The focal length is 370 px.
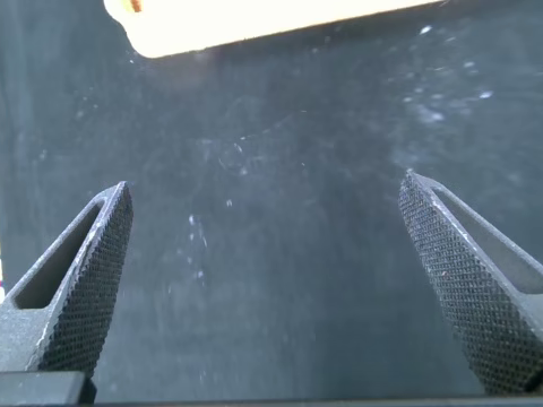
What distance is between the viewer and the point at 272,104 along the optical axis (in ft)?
1.28

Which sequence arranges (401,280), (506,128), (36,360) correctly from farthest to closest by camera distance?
(506,128), (401,280), (36,360)

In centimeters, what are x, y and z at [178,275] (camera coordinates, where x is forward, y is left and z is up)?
(36.3, 9.5, -7.3)

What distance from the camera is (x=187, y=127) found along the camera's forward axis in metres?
0.39

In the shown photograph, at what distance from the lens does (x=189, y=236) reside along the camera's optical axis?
369 millimetres

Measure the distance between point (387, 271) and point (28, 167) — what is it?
1.302 ft

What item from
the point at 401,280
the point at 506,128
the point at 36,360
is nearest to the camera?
the point at 36,360

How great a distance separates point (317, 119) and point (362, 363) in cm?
24.4

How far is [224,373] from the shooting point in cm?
34.8

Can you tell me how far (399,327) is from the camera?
0.36 m

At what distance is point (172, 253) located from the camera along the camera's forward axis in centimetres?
36.7

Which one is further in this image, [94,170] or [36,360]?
[94,170]

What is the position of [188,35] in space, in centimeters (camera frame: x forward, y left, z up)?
(36.9, 8.6, 17.4)

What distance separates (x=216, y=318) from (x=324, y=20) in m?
0.32

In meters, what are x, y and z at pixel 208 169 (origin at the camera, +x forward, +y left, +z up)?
(0.381, 0.067, 0.036)

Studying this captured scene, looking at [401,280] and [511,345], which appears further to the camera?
[401,280]

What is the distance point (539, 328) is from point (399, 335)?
12.27 inches

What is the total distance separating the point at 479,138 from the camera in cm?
38.7

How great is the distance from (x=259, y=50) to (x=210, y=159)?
132 millimetres

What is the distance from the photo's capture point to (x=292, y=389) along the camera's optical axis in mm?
347

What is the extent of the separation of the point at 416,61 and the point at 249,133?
0.626 ft

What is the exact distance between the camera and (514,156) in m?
0.39

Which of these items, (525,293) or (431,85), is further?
(431,85)
